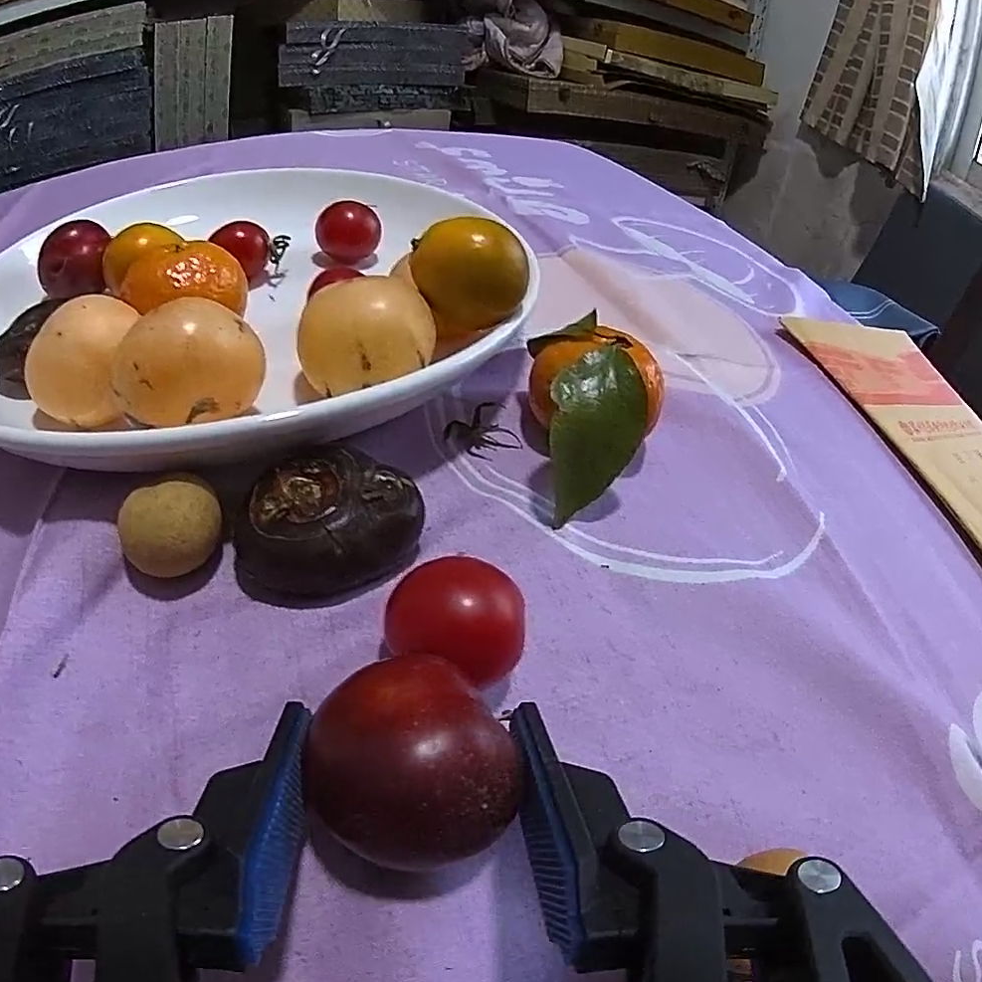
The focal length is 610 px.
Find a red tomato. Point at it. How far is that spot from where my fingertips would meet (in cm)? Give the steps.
Where the fingertips would meet: pixel (412, 722), depth ≈ 13.1 cm
Red tomato: pixel (462, 610), depth ≈ 12.6 cm
Ahead = object depth - fingertip depth = 12.6 - 13.1 = -0.5 cm
Right of the fingertips ≈ 1.0 cm
Down from the fingertips ≈ -2.5 cm
Total distance = √(ahead² + right² + down²) = √((-0.5)² + 1.0² + (-2.5)²) = 2.7 cm
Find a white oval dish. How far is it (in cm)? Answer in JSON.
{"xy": [286, 202], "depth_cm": 29.6}
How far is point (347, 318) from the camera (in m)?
0.168
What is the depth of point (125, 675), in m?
0.136
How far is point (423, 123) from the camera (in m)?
1.080
